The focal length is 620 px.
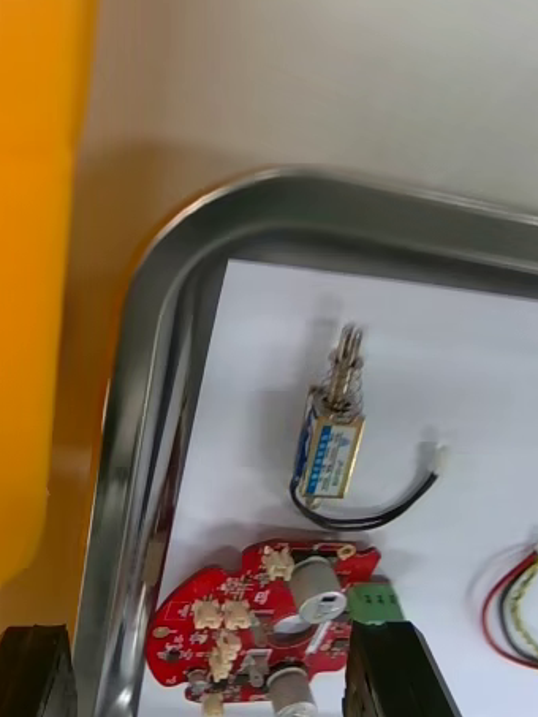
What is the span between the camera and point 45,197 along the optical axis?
8.3 cm

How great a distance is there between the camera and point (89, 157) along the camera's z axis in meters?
0.147

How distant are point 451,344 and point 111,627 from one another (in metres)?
0.144

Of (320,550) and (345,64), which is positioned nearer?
(345,64)

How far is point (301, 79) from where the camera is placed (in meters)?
0.147

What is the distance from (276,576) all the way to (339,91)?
14.7 cm

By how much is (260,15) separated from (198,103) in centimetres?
2.3

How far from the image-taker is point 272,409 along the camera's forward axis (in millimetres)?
189

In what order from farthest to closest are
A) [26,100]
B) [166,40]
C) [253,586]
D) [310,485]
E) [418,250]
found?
[253,586]
[310,485]
[418,250]
[166,40]
[26,100]

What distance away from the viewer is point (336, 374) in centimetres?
18.0

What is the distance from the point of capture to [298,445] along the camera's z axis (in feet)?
0.638

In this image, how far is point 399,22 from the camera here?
145 mm

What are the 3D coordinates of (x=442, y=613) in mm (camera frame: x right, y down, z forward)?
(67, 100, 250)

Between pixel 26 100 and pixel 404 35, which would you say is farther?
pixel 404 35

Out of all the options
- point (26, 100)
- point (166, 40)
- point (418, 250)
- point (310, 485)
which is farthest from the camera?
point (310, 485)

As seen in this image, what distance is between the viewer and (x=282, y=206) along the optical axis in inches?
5.99

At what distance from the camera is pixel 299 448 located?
0.192m

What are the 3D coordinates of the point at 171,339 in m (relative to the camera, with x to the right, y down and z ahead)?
(-0.027, -0.005, 0.170)

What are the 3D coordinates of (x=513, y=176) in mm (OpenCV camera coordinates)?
(64, -48, 168)

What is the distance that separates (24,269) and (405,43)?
109mm

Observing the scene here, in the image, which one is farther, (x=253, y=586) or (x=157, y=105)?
(x=253, y=586)

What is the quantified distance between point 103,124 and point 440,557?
0.612 ft

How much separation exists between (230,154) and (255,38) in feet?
0.086
